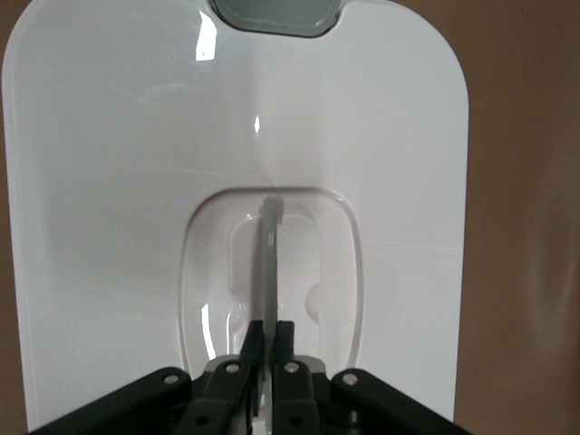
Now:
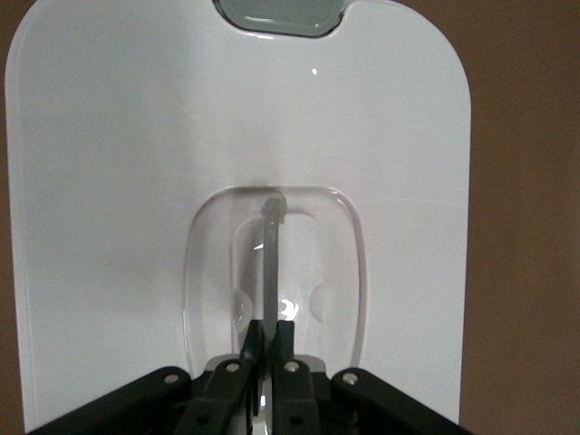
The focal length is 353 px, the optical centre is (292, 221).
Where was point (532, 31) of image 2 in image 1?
[491, 99]
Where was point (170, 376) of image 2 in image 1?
on the gripper
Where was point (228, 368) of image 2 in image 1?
on the gripper
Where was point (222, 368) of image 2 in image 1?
on the gripper
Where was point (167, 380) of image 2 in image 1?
on the gripper
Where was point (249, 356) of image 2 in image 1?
on the gripper
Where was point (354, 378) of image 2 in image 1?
on the gripper
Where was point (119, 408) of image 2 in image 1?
on the gripper
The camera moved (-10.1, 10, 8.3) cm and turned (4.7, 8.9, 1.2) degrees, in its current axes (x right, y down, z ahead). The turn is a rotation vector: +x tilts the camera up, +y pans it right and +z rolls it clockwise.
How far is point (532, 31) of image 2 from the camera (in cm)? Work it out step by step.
Same point in image 1: (491, 99)
Lens distortion: small
With the camera's turn undone = (491, 99) rotated by (-4.7, -8.9, -1.2) degrees = (418, 135)
Disparity in x = 418 - 532 = -114 px
Pixels from centre = 418 - 292 = 126 px
Depth = (focal length * move right - pixels from centre * move ahead) / disparity = (353 * (-10.1) - 126 * 8.3) / (-114) = (-3565.3 - 1045.8) / (-114) = -4611.1 / (-114) = 40.4 cm
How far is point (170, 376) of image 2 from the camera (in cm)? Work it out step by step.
Same point in image 1: it moves with the camera, so can't triangulate
Depth by eye: about 11.1 cm
